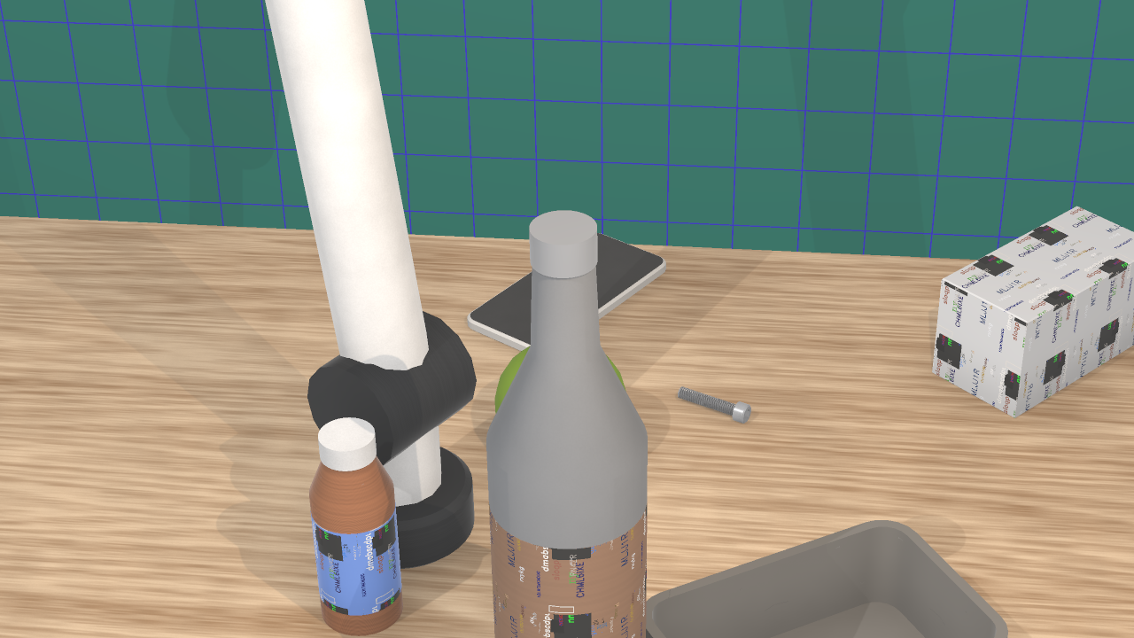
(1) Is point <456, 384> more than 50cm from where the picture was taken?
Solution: Yes
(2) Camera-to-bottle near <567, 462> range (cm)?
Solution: 91.9cm
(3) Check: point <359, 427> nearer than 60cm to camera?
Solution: No
